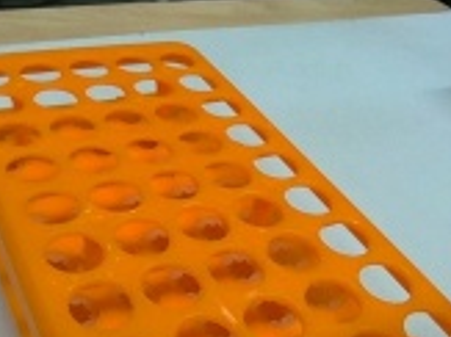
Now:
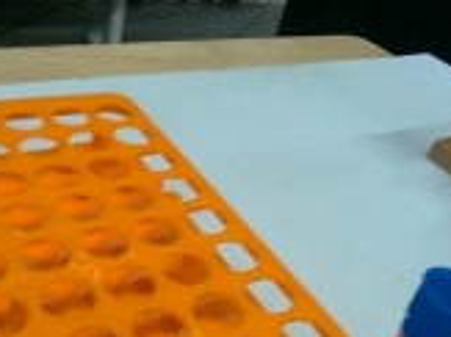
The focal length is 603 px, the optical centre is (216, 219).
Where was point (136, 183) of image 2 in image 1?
[203, 129]
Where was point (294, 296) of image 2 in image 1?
[370, 241]
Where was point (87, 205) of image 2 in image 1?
[155, 150]
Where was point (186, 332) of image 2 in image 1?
[262, 273]
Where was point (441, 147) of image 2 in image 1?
out of view
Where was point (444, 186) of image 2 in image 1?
out of view
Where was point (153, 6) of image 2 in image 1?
out of view
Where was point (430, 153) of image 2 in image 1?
out of view
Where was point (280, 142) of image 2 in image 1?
[342, 96]
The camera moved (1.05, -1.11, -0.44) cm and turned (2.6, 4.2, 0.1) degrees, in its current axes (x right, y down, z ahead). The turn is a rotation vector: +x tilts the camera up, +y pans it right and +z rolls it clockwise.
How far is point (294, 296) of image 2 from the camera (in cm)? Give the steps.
In image 1: (370, 241)
Lens distortion: small
Without the rotation = (370, 241) rotated by (-2.6, -4.2, -0.1) degrees = (324, 268)
Parallax in x = 324 - 294 = 30 px
Pixels from centre = 324 - 216 = 108 px
Depth = (focal length × move right - pixels from centre × move ahead) / parallax = (603 × 1.05 - 108 × (-0.44)) / 30 = (633.15 - (-47.52)) / 30 = 680.67 / 30 = 22.7 cm
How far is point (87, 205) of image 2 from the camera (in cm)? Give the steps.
In image 1: (155, 150)
Lens distortion: small
Without the rotation = (155, 150) rotated by (-2.6, -4.2, -0.1) degrees = (110, 177)
Parallax in y = 177 - 205 = -28 px
Pixels from centre = 177 - 219 = -42 px
Depth = (focal length × move down - pixels from centre × move ahead) / parallax = (603 × (-1.11) - (-42) × (-0.44)) / (-28) = (-669.33 - 18.48) / (-28) = -687.81 / (-28) = 24.6 cm
